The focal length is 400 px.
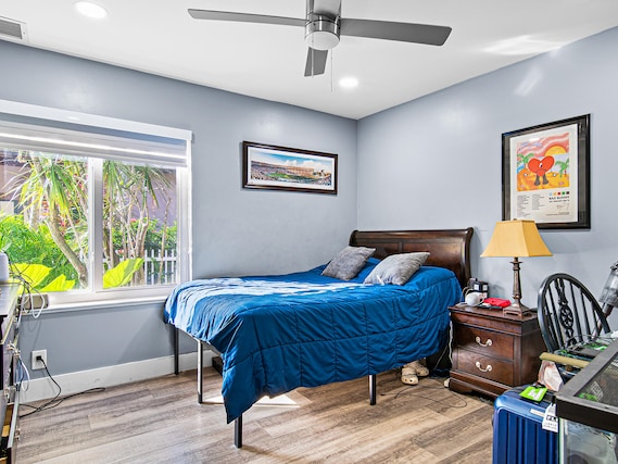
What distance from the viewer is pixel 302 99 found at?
13.0ft

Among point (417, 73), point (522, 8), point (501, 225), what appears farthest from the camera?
point (417, 73)

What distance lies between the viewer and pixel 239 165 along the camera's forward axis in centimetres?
381

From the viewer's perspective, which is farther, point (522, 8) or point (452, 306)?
point (452, 306)

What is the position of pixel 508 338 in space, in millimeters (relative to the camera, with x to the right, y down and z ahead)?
(1322, 704, 2620)

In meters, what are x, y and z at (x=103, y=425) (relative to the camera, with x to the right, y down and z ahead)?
(-1.24, 1.17, 2.49)

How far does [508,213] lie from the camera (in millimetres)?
3133

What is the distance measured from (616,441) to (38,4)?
3127mm

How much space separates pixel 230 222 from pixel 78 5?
6.36 feet

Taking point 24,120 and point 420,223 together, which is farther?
point 420,223

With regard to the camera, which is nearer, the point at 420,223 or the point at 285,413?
the point at 285,413

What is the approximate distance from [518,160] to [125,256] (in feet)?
10.7

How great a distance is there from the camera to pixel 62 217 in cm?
316

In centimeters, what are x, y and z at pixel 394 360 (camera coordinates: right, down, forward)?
(59, 87, 273)

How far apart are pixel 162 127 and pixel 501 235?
2.78 meters

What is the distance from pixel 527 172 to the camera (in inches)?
118

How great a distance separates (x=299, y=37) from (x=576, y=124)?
1996 mm

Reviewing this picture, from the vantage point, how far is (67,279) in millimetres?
3165

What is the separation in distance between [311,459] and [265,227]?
2291mm

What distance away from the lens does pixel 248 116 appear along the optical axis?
3.87 m

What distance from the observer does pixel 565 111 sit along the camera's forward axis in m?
2.79

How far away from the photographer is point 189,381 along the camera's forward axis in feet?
10.5

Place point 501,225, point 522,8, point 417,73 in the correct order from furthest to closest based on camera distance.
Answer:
point 417,73, point 501,225, point 522,8
